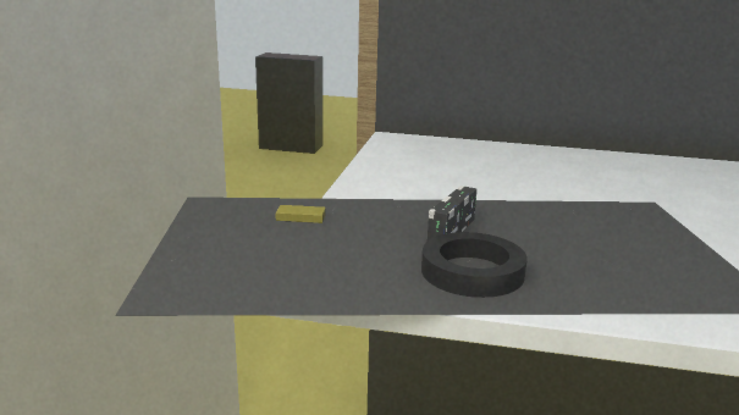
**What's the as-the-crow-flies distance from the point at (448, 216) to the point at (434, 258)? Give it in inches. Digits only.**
3.3

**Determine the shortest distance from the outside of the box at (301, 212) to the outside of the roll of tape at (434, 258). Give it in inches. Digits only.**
6.3

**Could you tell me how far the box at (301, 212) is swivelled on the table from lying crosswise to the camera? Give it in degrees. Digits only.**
5

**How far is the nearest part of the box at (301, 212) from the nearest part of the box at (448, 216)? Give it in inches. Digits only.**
5.6

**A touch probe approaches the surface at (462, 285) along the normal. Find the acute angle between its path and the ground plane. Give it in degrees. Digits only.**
0

